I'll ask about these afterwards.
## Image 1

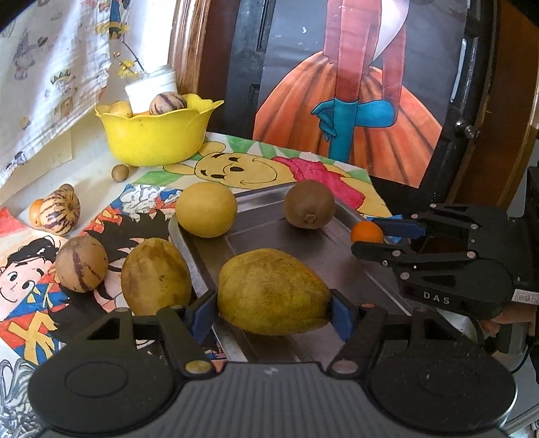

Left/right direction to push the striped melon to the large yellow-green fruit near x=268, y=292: right.
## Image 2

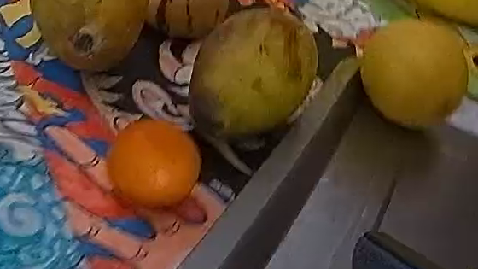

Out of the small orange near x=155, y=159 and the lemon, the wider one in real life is the lemon.
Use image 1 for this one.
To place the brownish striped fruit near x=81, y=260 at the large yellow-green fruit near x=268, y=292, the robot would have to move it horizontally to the right in the image.
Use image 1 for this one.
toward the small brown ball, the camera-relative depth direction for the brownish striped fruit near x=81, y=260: farther
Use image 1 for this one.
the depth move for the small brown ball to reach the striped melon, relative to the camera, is closer
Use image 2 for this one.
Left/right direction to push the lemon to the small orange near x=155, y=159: left.
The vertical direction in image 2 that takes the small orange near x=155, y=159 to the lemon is up.
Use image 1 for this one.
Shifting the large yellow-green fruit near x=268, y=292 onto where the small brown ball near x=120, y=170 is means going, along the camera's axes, 22 cm left, 12 cm up and 18 cm forward.
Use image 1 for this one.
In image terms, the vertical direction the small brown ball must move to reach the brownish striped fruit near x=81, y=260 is down.
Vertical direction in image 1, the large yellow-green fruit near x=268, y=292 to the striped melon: up.
